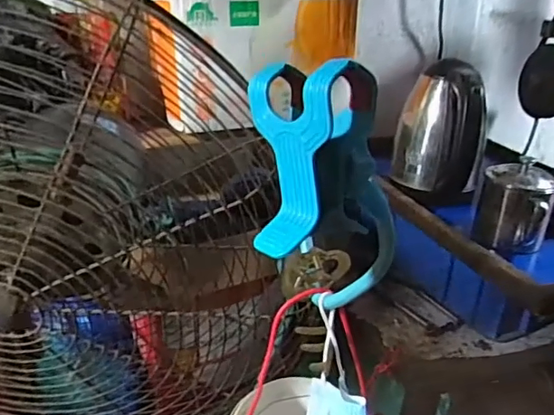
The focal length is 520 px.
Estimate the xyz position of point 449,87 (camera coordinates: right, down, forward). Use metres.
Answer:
(0.268, -0.186, 0.825)

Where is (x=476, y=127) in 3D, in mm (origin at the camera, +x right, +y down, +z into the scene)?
(292, -117, 771)

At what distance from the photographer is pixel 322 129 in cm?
21.5

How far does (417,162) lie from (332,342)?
62.3cm

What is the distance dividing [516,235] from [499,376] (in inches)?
25.46

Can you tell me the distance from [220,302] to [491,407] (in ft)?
2.884

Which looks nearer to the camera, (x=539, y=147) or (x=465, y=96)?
(x=465, y=96)

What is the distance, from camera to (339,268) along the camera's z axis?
331 mm

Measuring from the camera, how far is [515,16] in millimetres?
1337

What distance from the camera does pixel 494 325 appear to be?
80.5cm

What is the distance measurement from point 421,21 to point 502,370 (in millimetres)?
832

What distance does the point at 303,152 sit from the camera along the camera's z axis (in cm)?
22.9

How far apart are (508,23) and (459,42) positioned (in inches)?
6.94

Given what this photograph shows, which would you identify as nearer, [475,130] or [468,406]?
[475,130]

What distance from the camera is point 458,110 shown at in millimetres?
799

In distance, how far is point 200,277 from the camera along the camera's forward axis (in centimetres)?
75.7

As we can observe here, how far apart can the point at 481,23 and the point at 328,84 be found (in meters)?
1.215

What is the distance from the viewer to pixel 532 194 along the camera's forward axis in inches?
26.81

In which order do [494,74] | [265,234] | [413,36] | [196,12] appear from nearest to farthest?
[265,234] → [196,12] → [413,36] → [494,74]

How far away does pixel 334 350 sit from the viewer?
326mm

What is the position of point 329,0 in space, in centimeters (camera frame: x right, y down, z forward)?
(8.0, -31.2, 81.5)

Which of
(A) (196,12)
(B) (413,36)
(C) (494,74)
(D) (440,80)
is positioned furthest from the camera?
(C) (494,74)

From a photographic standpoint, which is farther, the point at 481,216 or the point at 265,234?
the point at 481,216
